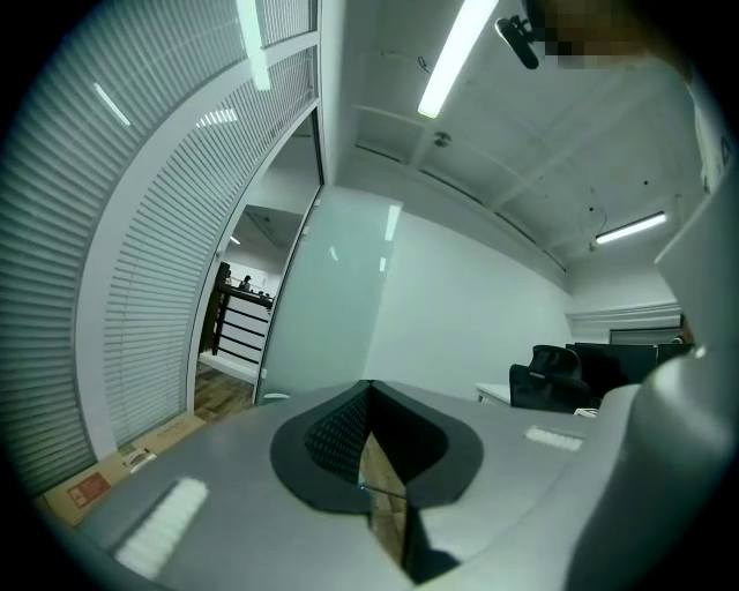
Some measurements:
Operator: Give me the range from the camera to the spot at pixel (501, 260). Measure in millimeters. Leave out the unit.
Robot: 2222
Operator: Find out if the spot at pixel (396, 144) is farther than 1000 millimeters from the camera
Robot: yes
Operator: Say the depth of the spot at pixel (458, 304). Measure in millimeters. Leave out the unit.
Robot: 2003
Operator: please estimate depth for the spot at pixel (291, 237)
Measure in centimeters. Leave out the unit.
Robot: 255.4
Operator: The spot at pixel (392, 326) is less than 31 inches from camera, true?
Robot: no
